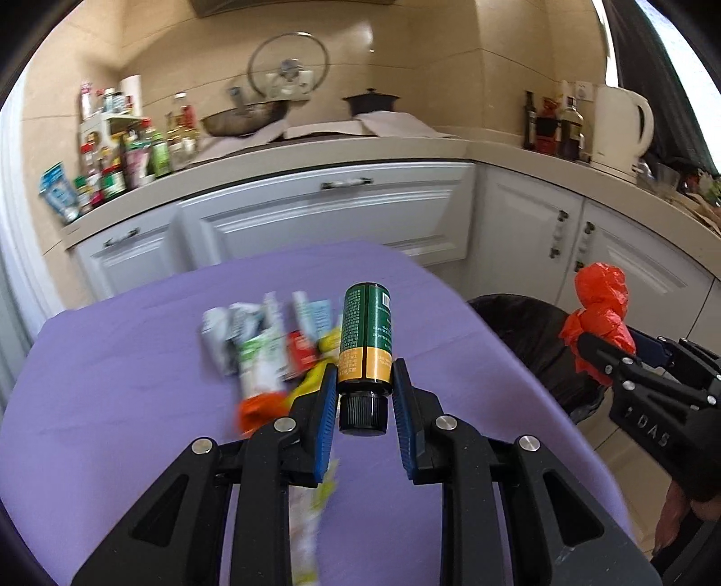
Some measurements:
[request] Depth estimate for the green bottle near column 366, row 336, please.
[reply] about 11.5 centimeters
[request] Tell me which of the spot at pixel column 391, row 90 and the spot at pixel column 147, row 191 is more distant from the lens.
[reply] the spot at pixel column 391, row 90
[request] Estimate the distance from the camera to the spot at pixel column 403, row 98.
[reply] about 101.9 centimeters
[request] Camera distance of the spot at pixel column 388, row 442?
[reply] about 17.8 centimeters
[request] How far is the spot at pixel column 581, row 213 from where the picture was taken?
[reply] about 43.7 centimeters
